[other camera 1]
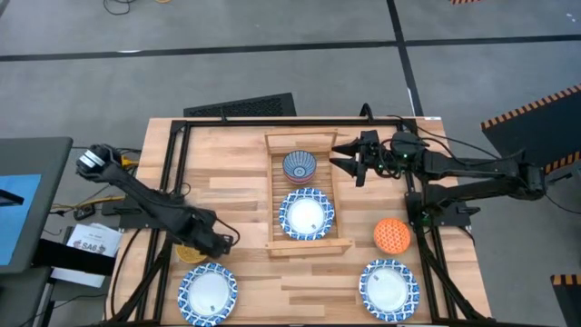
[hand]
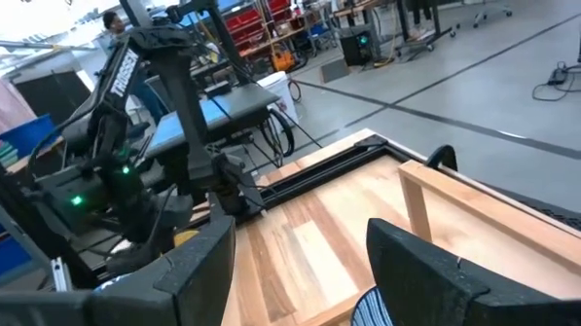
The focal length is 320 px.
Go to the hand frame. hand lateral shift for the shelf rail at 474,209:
right: 15.5 centimetres
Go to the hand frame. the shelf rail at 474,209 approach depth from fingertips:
13.7 centimetres
